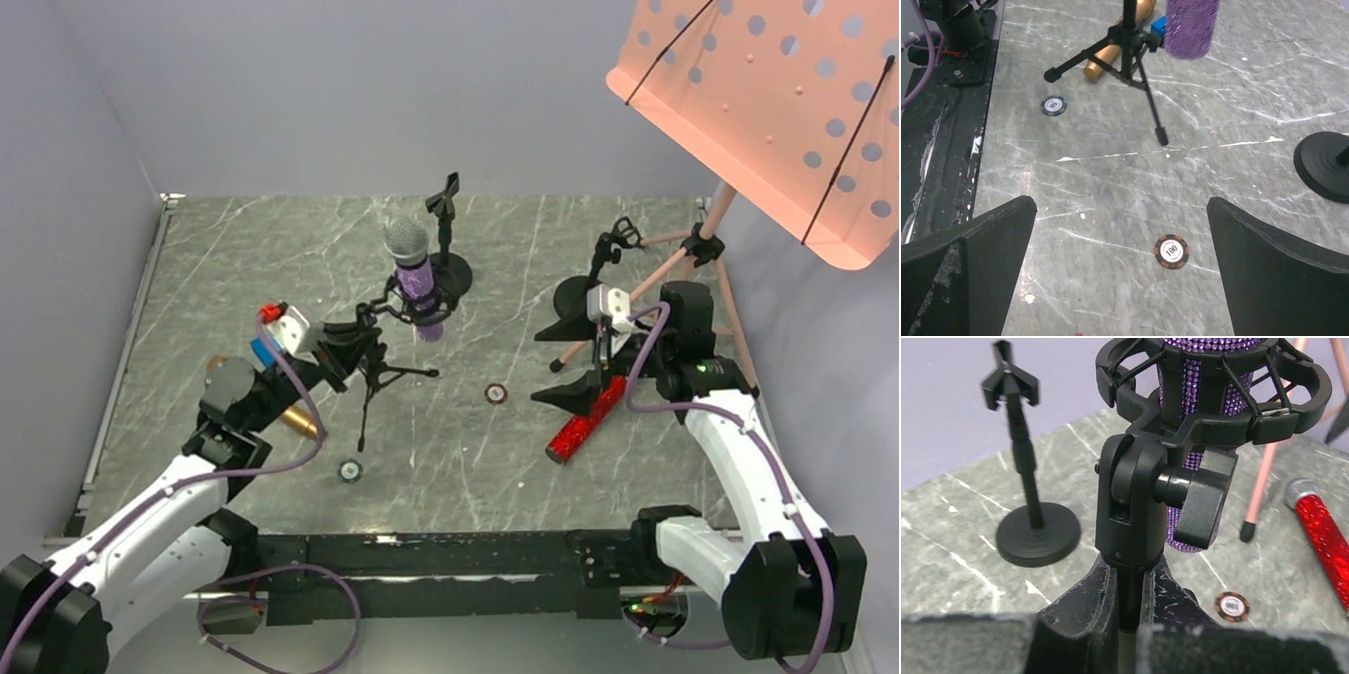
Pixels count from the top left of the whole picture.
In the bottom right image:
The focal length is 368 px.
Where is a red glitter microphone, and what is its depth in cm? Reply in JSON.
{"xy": [1332, 550], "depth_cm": 45.6}
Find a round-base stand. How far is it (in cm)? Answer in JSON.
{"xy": [1036, 530], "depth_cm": 47.5}
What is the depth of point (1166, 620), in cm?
7.8
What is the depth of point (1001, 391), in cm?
33.8
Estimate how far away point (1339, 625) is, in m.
0.413
